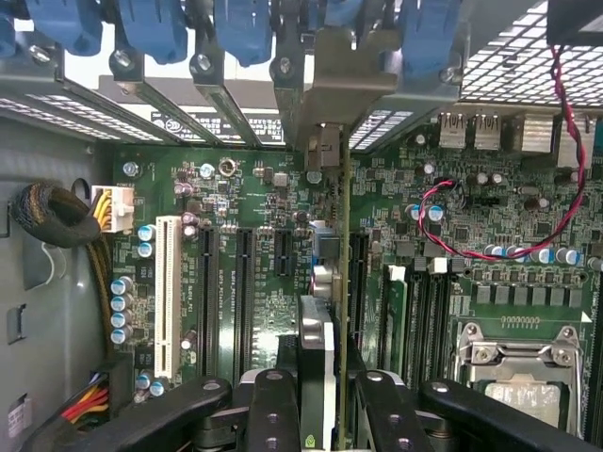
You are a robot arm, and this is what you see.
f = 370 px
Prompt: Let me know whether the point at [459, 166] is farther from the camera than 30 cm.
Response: nope

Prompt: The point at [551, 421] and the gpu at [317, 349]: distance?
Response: roughly 17.5 cm

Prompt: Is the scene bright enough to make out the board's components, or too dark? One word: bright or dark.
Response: Bright

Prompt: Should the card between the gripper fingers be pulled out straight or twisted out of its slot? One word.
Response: Straight

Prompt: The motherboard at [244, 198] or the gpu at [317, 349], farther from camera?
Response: the motherboard

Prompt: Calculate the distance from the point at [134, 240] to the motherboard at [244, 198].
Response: roughly 6.5 cm

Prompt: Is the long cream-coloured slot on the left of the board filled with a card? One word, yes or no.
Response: No

